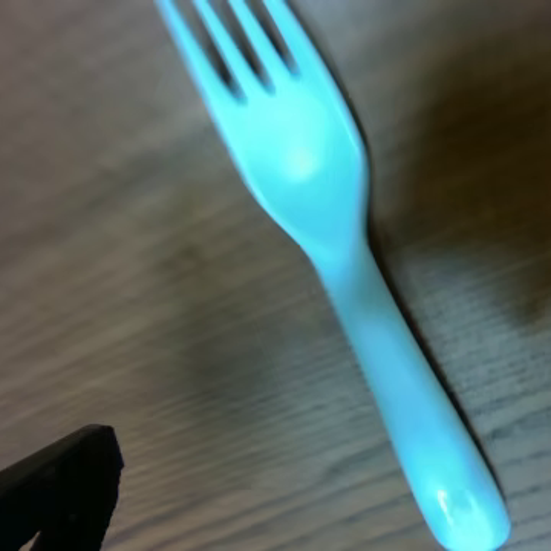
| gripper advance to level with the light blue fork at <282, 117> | 2.5 cm. |
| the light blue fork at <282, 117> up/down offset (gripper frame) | 5.9 cm up. |
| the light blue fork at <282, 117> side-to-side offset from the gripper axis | 1.2 cm left. |
